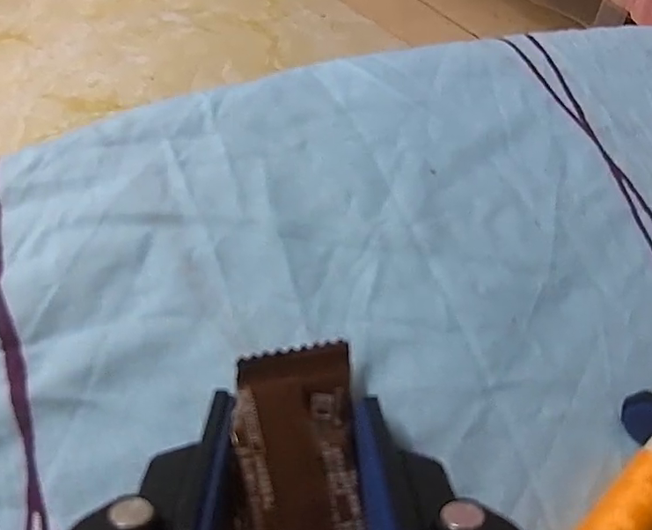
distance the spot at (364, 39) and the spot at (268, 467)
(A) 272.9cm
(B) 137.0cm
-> B
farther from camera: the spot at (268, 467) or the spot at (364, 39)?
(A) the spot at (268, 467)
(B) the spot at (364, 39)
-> B
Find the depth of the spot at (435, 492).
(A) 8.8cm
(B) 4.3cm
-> A
